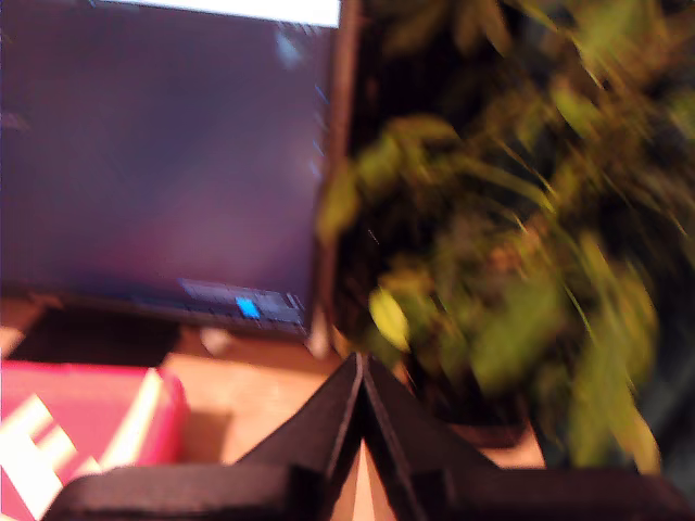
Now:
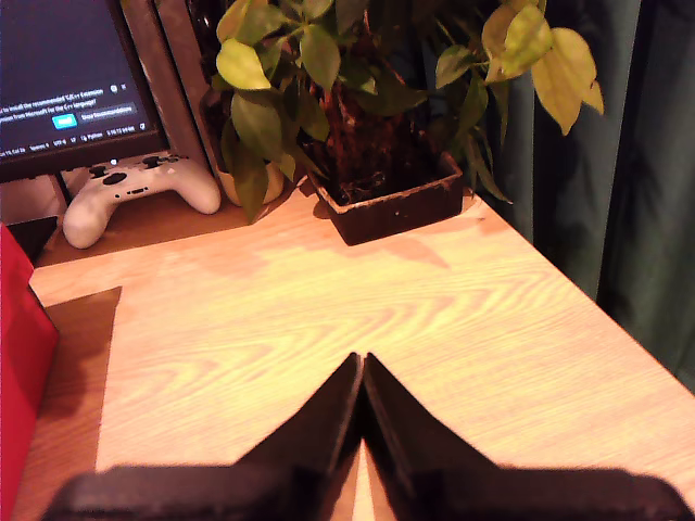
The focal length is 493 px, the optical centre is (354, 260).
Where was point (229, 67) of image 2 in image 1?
[381, 316]
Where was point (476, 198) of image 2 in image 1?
[534, 437]
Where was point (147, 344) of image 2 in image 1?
hidden
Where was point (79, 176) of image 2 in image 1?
hidden
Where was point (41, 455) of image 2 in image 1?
out of view
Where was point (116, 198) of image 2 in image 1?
hidden
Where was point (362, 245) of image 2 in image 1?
hidden
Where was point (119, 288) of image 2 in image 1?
[232, 412]
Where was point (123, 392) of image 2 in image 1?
out of view
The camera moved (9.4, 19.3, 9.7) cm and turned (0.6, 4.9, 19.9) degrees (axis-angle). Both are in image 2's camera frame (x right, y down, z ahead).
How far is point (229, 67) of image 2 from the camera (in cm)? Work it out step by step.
Same point in image 1: (381, 316)
Lens distortion: small
Corrected for the turn = (381, 316) rotated by (-0.6, -4.9, -19.9) degrees = (358, 316)
Disparity in y = 316 - 67 = 249 px
Pixels from centre = 316 - 260 = 56 px
Depth = (focal length * move down - pixels from centre * move ahead) / disparity = (493 * 19.3 - 56 * 9.7) / 249 = (9514.9 - 543.2) / 249 = 8971.7 / 249 = 36.0 cm
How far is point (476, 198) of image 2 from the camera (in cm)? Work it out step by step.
Same point in image 1: (534, 437)
Lens distortion: small
Corrected for the turn = (534, 437) rotated by (-0.6, -4.9, -19.9) degrees = (537, 374)
Disparity in y = 374 - 198 = 176 px
Pixels from centre = 374 - 260 = 114 px
Depth = (focal length * move down - pixels from centre * move ahead) / disparity = (493 * 19.3 - 114 * 9.7) / 176 = (9514.9 - 1105.8) / 176 = 8409.1 / 176 = 47.8 cm
